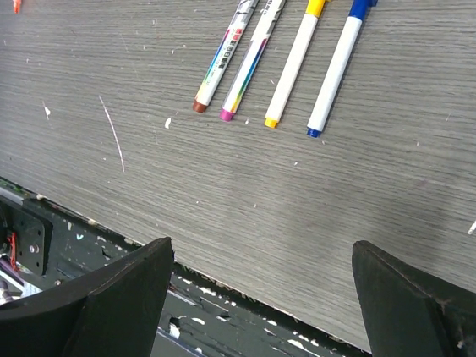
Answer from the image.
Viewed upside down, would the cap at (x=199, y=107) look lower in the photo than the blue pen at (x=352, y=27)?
no
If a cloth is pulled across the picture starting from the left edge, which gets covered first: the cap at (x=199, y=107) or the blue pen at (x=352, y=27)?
the cap
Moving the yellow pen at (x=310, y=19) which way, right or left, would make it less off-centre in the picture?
left
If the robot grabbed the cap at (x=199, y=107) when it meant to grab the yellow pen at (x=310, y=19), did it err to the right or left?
left
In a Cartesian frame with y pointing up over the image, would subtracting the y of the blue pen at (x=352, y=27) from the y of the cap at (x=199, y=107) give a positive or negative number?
negative
